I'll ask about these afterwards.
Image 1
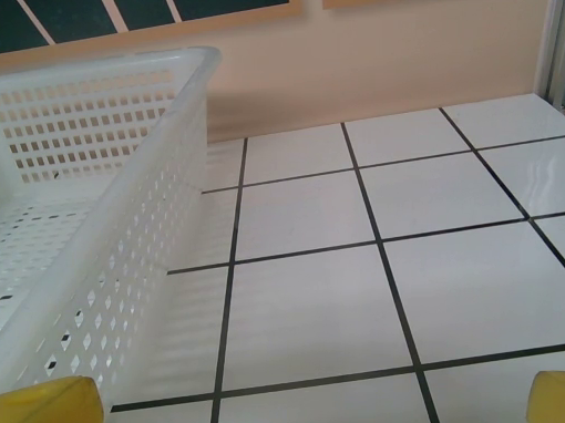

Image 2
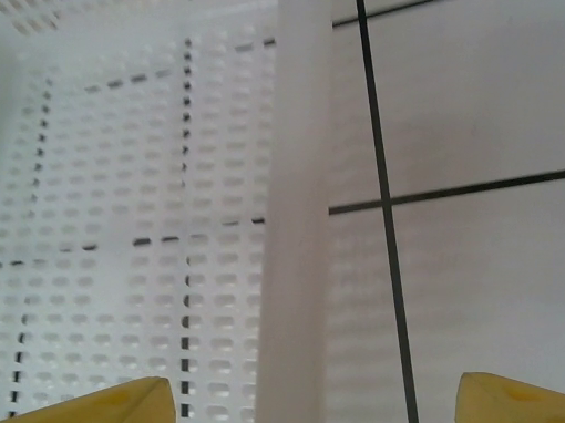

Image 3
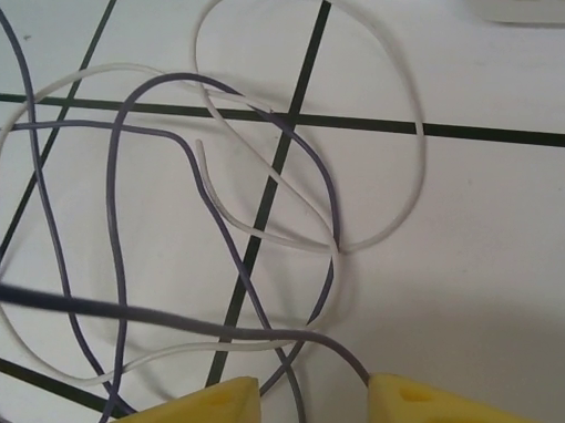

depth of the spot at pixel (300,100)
14.5 centimetres

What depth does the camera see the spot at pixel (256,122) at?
14.8 centimetres

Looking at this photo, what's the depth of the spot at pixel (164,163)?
15.5 centimetres

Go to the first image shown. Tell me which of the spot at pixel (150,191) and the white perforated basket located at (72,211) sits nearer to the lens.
the spot at pixel (150,191)

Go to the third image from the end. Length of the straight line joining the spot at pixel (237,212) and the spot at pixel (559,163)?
25.1 centimetres

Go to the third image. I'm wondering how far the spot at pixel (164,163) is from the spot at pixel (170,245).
3.1 centimetres

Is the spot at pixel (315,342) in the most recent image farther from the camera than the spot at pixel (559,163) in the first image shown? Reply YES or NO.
NO

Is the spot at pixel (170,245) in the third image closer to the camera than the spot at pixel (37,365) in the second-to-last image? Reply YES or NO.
YES

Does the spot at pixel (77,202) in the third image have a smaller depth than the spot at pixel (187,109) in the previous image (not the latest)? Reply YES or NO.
YES

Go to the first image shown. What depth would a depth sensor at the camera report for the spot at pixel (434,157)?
36.5 centimetres

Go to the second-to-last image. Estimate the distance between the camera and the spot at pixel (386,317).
17.5 centimetres

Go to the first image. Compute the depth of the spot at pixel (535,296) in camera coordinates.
22.8 centimetres

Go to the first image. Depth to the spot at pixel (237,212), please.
34.1 centimetres

